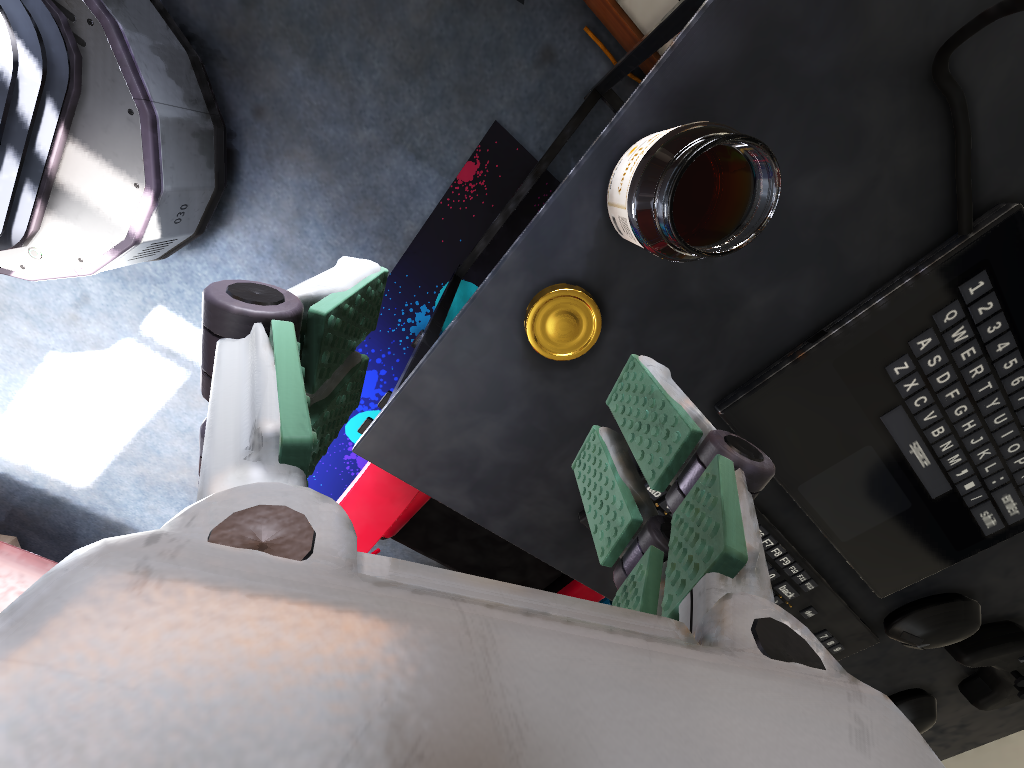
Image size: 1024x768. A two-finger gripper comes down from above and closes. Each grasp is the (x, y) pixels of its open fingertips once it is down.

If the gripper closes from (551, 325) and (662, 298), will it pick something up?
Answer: No

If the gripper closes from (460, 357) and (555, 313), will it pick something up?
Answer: No

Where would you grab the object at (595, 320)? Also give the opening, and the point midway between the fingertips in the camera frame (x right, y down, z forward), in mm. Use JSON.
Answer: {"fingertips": [[515, 341], [609, 300]], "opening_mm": 78, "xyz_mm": [38, -49, 314]}

